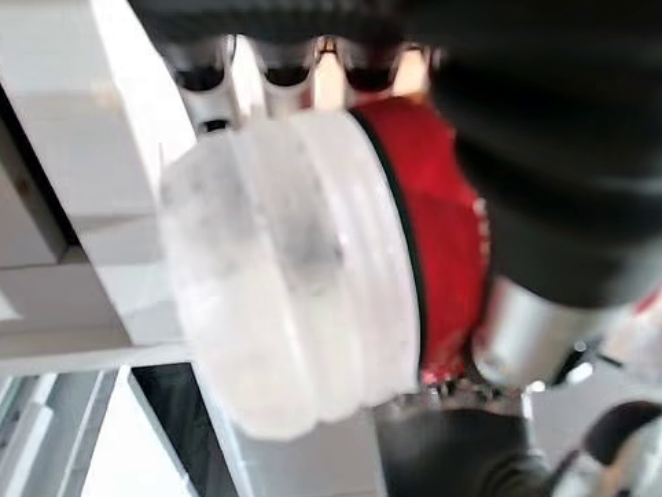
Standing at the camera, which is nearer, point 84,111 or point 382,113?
point 382,113

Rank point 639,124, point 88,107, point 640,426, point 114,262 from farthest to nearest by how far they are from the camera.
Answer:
point 114,262, point 88,107, point 640,426, point 639,124

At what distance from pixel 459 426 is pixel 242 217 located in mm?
166

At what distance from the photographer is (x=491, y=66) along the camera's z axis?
0.177ft

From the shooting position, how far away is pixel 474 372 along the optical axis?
0.099 meters

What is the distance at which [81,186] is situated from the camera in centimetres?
21.1

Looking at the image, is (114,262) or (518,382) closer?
(518,382)

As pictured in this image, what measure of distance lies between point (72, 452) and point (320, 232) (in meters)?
0.369

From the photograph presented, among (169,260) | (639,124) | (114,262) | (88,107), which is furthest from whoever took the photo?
(114,262)

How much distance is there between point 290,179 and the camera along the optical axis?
3.37 inches

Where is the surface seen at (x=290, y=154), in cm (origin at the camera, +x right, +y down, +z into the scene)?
(-0.8, -1.8, 8.8)

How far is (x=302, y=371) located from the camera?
0.086 meters

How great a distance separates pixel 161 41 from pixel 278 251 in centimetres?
5.4

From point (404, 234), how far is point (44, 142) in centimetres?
18.3

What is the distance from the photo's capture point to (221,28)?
3.55 inches

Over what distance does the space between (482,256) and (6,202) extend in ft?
0.843

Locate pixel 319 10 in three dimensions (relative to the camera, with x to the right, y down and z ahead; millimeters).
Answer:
(-2, -40, 79)

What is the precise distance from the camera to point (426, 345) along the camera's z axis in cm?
9.1

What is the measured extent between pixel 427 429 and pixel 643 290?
0.516 feet

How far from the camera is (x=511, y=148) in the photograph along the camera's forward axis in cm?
5.8

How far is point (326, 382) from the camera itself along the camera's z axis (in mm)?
88

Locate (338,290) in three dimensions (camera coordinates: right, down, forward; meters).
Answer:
(0.001, 0.008, 0.083)

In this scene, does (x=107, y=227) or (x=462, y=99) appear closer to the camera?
(x=462, y=99)
